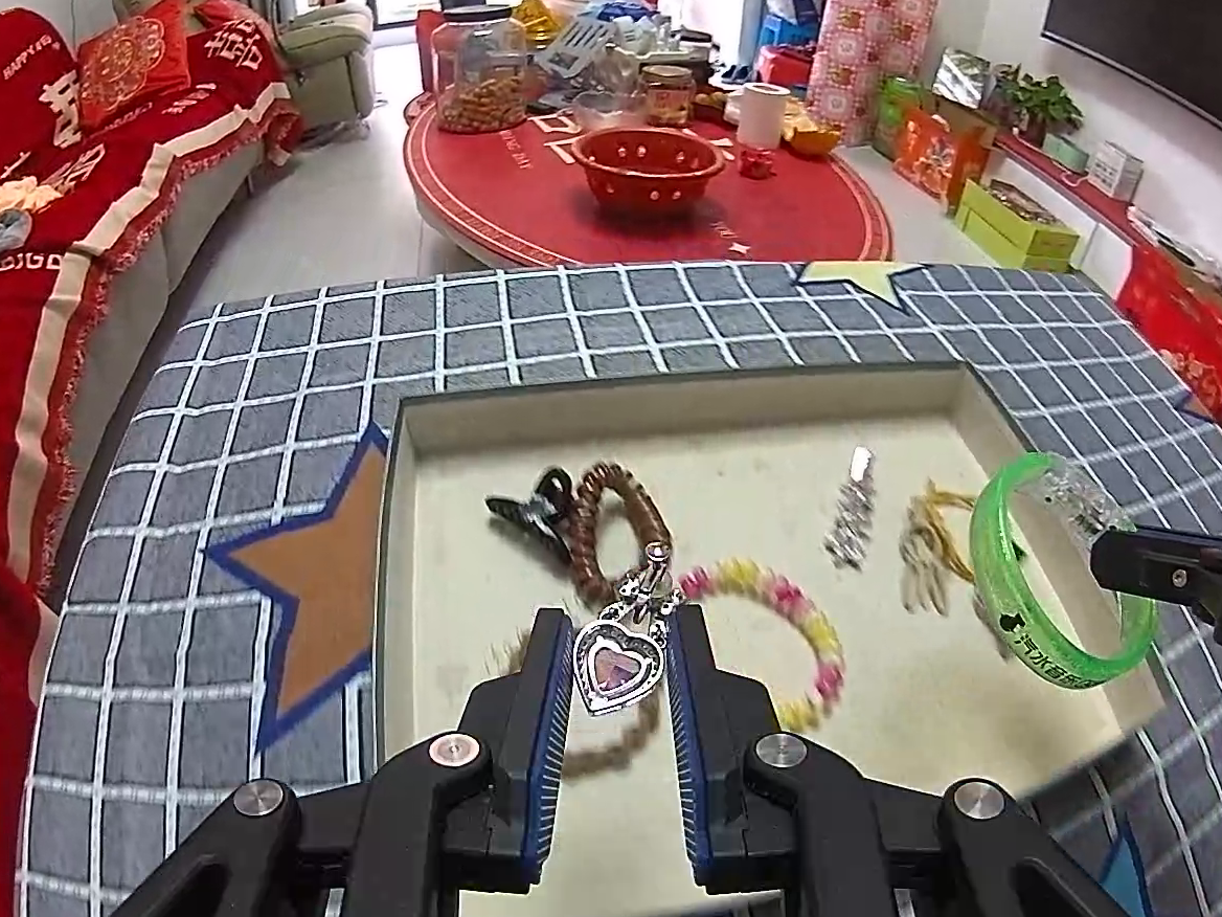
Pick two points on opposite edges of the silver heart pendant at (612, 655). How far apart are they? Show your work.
True size ≈ 1.8 cm
Edges: (597, 620), (633, 702)
Size in pixels = √((633 − 597)² + (702 − 620)²) = 90 px
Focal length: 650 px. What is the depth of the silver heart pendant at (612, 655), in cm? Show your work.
Depth = focal length × true size ÷ size in pixels = 650 × 1.8 ÷ 90 = 13.0 cm
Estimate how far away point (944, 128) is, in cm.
182.4
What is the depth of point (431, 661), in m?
0.220
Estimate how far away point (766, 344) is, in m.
0.363
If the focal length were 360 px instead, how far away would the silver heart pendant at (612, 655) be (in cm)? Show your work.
Depth = focal length × true size ÷ size in pixels = 360 × 1.8 ÷ 90 = 7.2 cm
